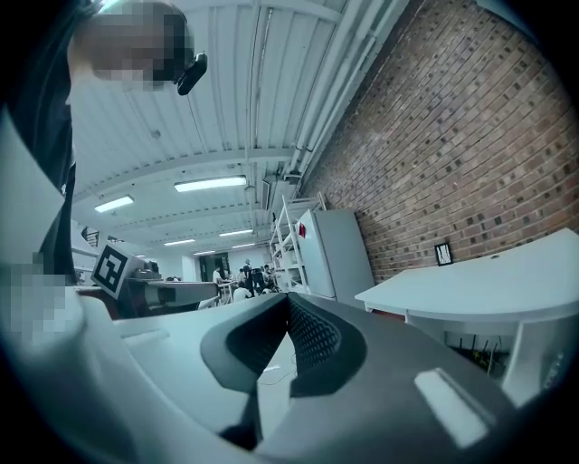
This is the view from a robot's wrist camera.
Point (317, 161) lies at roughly 210 centimeters from the camera.
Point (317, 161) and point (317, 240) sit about 150 centimeters from each other.
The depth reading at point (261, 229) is 440 centimeters.
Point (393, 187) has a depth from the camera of 98 centimeters.
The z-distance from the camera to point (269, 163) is 239 centimeters.
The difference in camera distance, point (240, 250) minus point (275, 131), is 297 centimeters.
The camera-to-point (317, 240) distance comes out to 124 centimeters.
